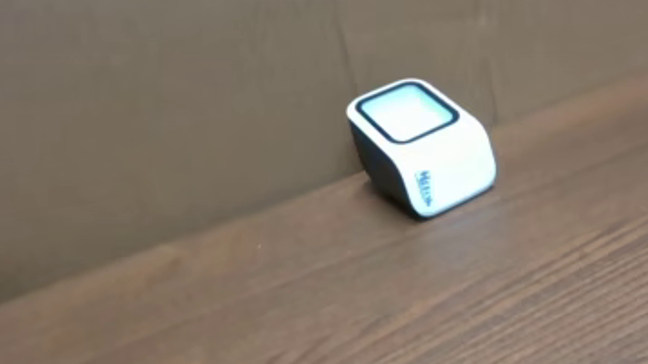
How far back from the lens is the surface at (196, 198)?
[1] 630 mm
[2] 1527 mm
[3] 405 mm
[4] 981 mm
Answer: [1]
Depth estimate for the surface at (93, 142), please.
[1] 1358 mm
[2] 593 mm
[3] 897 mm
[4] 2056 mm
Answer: [2]
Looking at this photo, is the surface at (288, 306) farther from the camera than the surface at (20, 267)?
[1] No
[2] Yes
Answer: [1]
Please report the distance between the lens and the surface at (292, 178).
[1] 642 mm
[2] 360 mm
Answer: [1]
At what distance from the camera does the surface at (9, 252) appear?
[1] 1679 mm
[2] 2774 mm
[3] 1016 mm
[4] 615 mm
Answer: [4]
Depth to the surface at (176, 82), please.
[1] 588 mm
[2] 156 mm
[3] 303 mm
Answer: [1]
